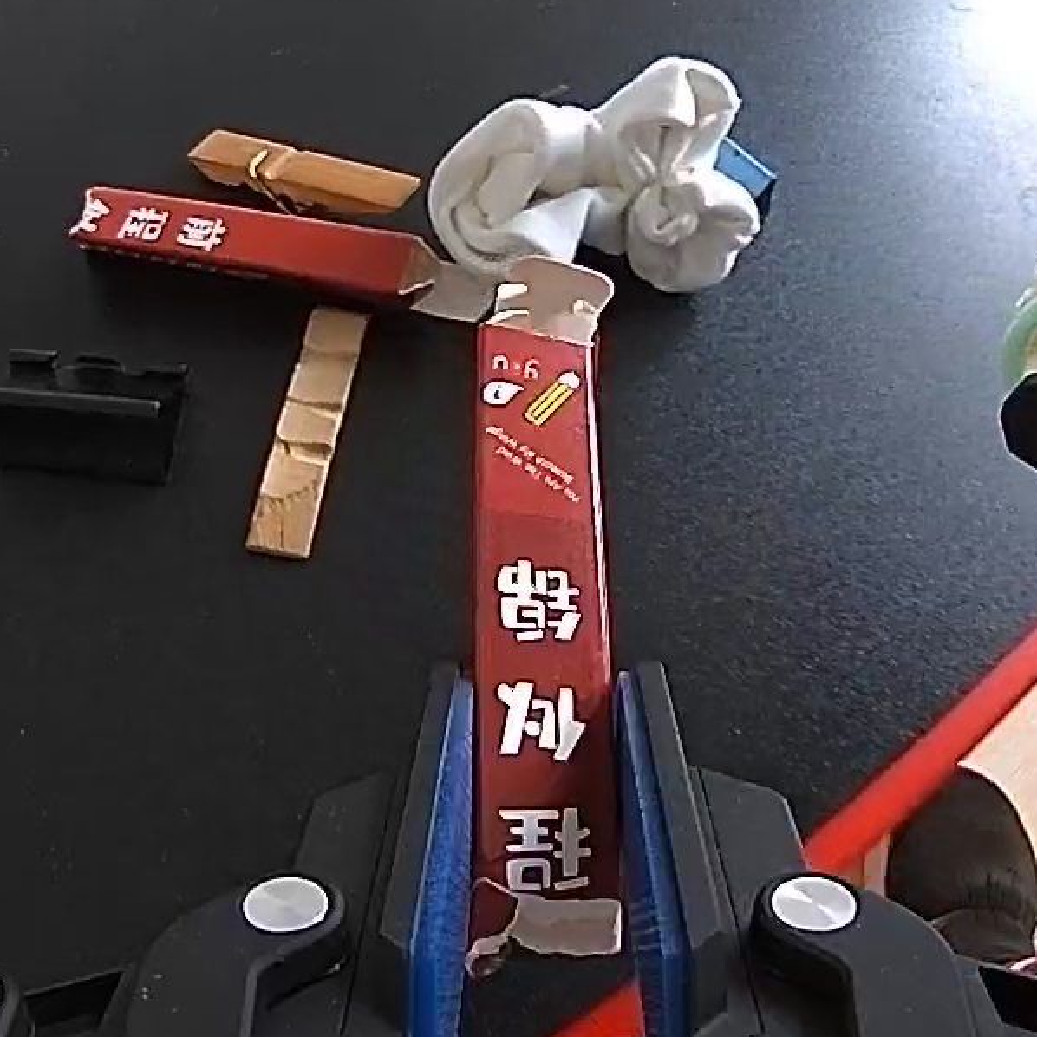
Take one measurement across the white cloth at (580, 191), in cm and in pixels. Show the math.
Physical size: about 6.2 cm
Edge pixels: (430, 219), (715, 167)
Size in pixels = sqrt((715 - 430)^2 + (219 - 167)^2) = 290 px
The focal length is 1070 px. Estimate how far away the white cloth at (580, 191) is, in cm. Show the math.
Depth = focal length * physical size / size in pixels = 1070 * 6.2 / 290 = 22.9 cm
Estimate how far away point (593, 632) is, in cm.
12.1
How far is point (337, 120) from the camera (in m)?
0.261
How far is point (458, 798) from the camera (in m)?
0.097
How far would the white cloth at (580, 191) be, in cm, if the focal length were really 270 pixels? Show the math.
Depth = focal length * physical size / size in pixels = 270 * 6.2 / 290 = 5.8 cm
